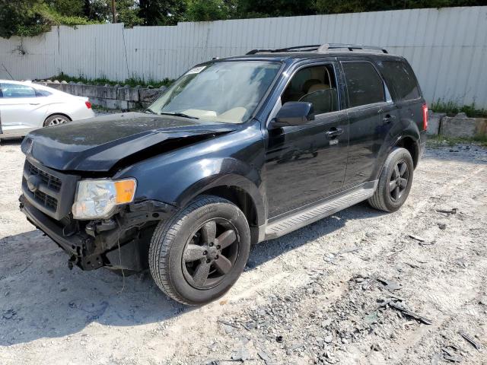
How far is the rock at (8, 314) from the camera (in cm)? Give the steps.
Edges: (1, 315), (16, 312)
Real span: about 11.3 cm
Span in pixels = sqrt((16 - 1)^2 + (315 - 312)^2) = 15 px
Focal length: about 410 px
Distance = focal length * real span / span in pixels = 410 * 11.3 / 15 = 308.9 cm
